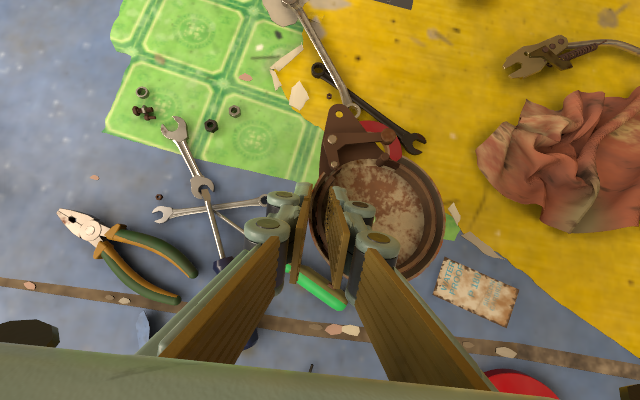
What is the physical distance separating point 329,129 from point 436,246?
0.444 feet

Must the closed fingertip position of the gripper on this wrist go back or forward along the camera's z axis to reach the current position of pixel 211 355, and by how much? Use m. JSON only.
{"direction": "back", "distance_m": 0.129}

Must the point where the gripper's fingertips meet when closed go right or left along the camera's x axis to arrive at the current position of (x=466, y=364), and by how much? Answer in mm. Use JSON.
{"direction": "right", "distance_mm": 36}

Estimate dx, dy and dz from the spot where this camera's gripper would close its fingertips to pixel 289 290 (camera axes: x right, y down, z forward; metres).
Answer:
(-0.036, 0.100, 0.126)

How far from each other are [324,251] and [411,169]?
0.10m

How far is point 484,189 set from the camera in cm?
35.9

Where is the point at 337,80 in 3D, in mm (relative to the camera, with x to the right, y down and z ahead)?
(23, -158, 357)

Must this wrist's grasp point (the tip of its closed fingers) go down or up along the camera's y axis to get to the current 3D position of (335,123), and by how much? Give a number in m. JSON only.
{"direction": "up", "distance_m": 0.080}

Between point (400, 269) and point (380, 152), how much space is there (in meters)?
0.10

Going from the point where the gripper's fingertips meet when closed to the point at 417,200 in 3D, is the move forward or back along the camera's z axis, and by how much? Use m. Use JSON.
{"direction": "forward", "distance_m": 0.040}

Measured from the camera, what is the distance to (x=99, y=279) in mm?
316

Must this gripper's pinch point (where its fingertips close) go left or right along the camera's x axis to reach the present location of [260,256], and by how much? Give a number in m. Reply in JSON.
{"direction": "left", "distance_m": 0.021}

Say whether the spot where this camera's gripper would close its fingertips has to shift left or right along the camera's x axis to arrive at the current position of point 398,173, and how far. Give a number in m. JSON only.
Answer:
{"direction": "right", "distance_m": 0.070}

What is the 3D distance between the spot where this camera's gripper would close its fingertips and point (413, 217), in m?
0.09

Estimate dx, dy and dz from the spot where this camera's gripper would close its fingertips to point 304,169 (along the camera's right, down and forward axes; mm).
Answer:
(-19, -49, 151)

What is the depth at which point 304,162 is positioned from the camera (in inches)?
13.88

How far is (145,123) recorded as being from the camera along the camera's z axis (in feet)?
1.15

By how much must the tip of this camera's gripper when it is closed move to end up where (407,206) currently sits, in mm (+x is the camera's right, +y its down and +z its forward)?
(78, -4, 38)

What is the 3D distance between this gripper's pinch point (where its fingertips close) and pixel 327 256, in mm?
45

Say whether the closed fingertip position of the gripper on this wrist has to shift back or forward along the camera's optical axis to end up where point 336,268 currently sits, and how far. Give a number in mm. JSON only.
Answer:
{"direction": "back", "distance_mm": 64}
